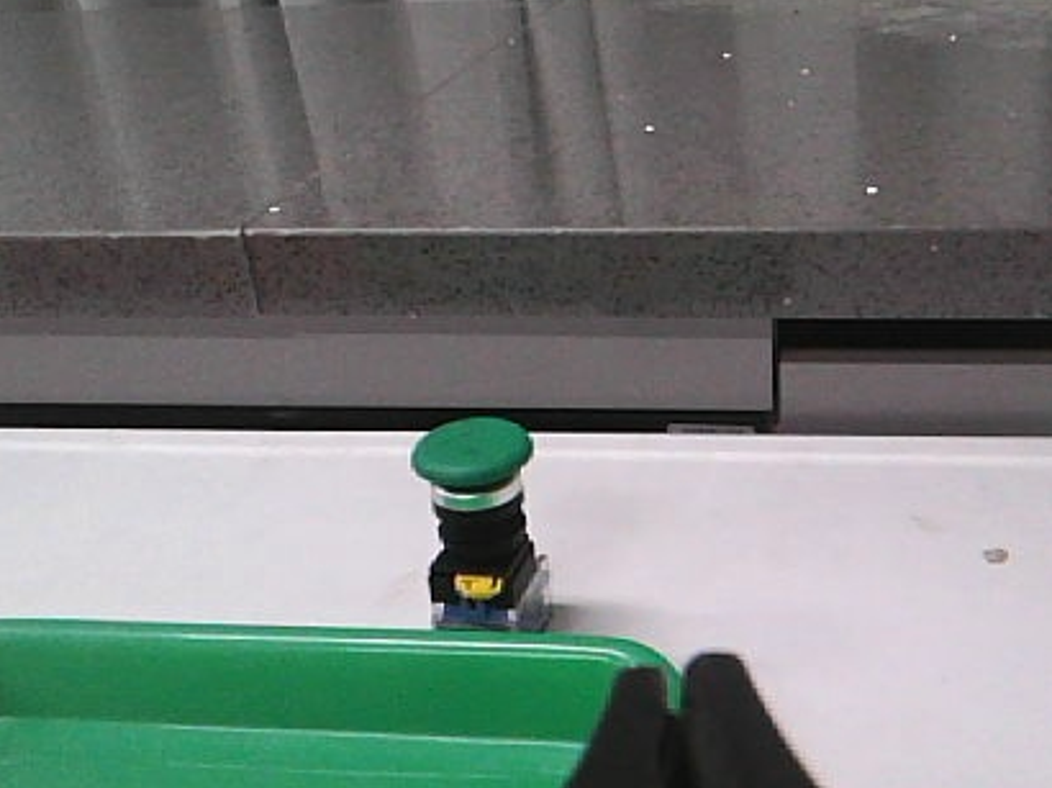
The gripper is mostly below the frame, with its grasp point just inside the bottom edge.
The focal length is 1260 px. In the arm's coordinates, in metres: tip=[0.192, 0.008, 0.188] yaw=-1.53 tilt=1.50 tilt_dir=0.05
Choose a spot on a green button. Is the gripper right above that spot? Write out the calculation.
Green button: at (478, 453)
Going straight down, the gripper lands: below the picture
Gap right in the picture ≈ -0.068 m
Gap up in the picture ≈ 0.259 m
Picture right, in the arm's axes = (cos(yaw), sin(yaw)) = (cos(-1.53), sin(-1.53)) = (0.041, -0.999)
Picture up, in the arm's axes = (-sin(yaw), cos(yaw)) = (0.999, 0.041)
Move = gap right × picture right + gap up × picture up = -0.068 × (0.041, -0.999) + 0.259 × (0.999, 0.041) = (0.256, 0.079) m
New position = tip + move = (0.192, 0.008) + (0.256, 0.079) = (0.448, 0.087) m
Length of the move = √(0.256² + 0.079²) = 0.268 m
Lined up (within 0.02 m)? 0.268 ≥ 0.02, so no
